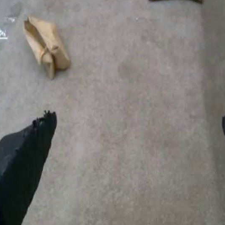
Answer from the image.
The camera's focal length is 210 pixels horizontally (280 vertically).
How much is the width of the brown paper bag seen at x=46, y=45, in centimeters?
Close to 9.0cm.
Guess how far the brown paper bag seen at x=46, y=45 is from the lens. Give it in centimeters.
It's roughly 55.8cm from the lens.
